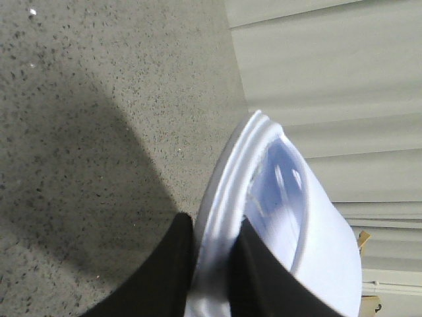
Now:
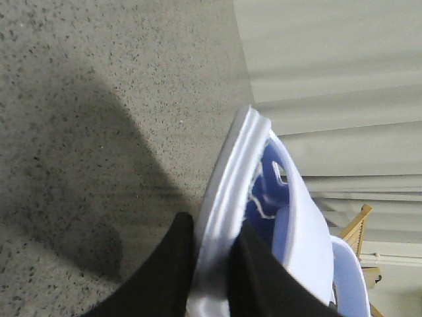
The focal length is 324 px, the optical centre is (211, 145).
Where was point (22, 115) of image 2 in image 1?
[29, 149]
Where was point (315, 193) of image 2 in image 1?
hidden
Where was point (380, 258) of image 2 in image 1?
[380, 286]
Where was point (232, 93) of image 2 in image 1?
[230, 120]
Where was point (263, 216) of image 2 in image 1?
hidden
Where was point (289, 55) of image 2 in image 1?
[285, 84]
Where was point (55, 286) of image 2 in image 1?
[52, 316]
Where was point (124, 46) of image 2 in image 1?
[126, 80]
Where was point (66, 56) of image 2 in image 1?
[73, 92]
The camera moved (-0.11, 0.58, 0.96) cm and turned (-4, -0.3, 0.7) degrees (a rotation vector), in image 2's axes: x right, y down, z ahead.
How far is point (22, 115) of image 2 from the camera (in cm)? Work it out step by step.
Same point in image 1: (29, 149)
Lens distortion: small
With the camera's turn undone = (29, 149) rotated by (4, 0.3, -0.7) degrees = (31, 129)
Disparity in y = 129 - 115 = 14 px
Pixels from centre = 129 - 145 = -16 px
Depth = (focal length * move down - pixels from centre * move ahead) / disparity = (324 * 0.58 - (-16) * 0.96) / 14 = (187.92 - (-15.36)) / 14 = 203.28 / 14 = 14.5 cm
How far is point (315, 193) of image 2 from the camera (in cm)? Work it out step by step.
Same point in image 1: hidden, so can't triangulate
Estimated depth ≈ 106.6 cm
